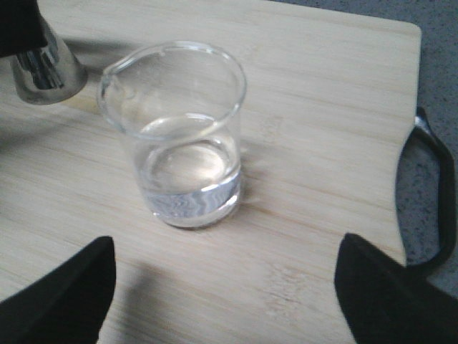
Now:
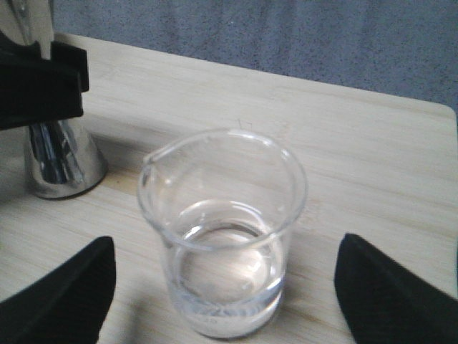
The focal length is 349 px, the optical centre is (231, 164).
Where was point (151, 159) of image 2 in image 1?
[111, 71]
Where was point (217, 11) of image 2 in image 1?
out of view
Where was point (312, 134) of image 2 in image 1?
[280, 56]
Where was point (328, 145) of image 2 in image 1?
[294, 66]
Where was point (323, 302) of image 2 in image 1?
[275, 198]
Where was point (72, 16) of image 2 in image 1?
out of view
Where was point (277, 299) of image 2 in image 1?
[235, 196]
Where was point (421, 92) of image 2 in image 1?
[396, 12]
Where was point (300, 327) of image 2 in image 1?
[255, 218]
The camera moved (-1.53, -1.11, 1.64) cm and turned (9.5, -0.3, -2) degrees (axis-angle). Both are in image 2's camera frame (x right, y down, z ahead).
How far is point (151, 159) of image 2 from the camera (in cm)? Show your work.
In image 1: (111, 71)
Lens distortion: small
With the camera's turn undone = (111, 71) rotated by (-9.5, 0.3, 2) degrees = (119, 127)
Shift in x = 119 - 151 = -32 px
Pixels from centre = 119 - 231 = -112 px
Depth = (focal length * move right - pixels from centre * move ahead) / shift = (349 * (-1.53) - (-112) * 1.64) / (-32) = (-533.97 - (-183.68)) / (-32) = -350.29 / (-32) = 10.9 cm
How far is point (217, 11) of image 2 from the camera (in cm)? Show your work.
In image 1: out of view, so can't triangulate
Depth ~ 41.9 cm
